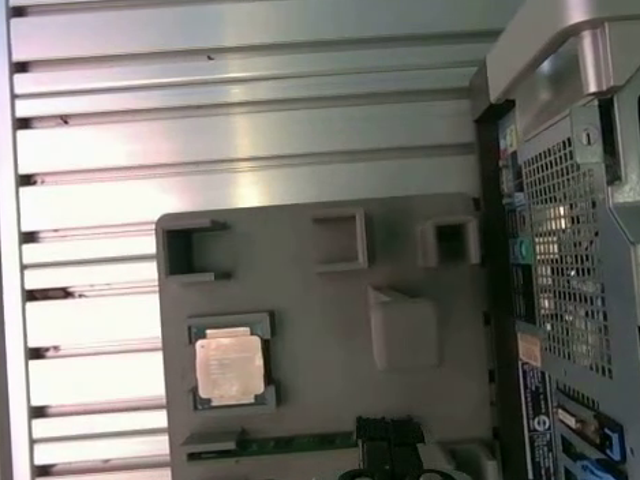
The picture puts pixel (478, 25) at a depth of 15 inches.
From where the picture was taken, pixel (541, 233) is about 12 inches away.
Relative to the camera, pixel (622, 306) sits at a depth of 8 inches.
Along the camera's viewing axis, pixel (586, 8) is 8 inches out.
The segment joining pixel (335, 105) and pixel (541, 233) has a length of 7 inches.
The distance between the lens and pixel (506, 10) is 15 inches.
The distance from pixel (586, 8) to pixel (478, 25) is 7 inches.
